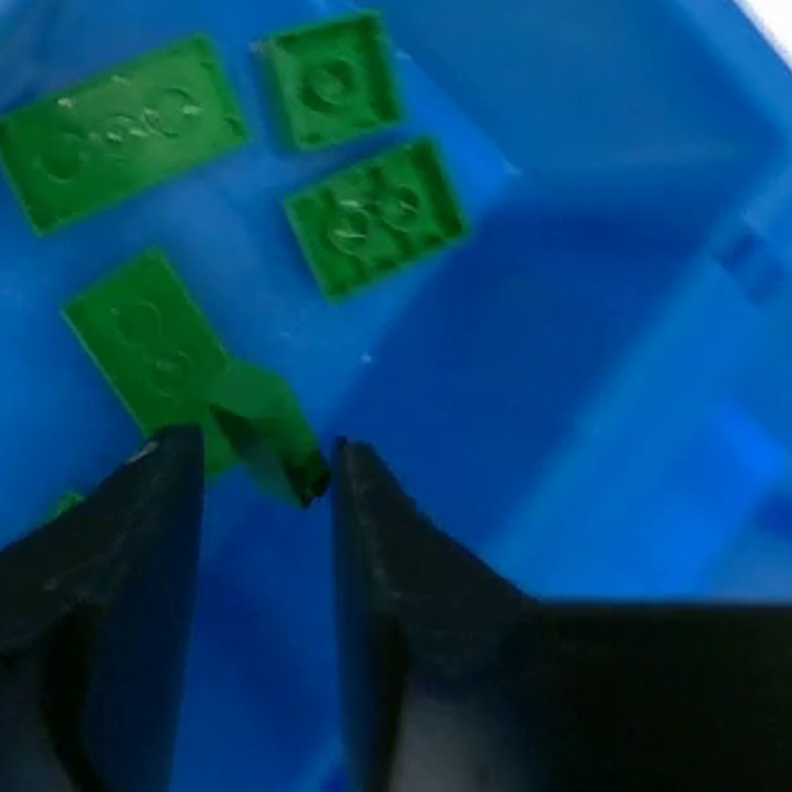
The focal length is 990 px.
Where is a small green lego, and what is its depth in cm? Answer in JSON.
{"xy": [331, 69], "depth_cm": 27.2}
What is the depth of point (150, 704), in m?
0.106
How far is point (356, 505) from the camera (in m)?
0.110
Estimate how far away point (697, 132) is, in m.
0.223
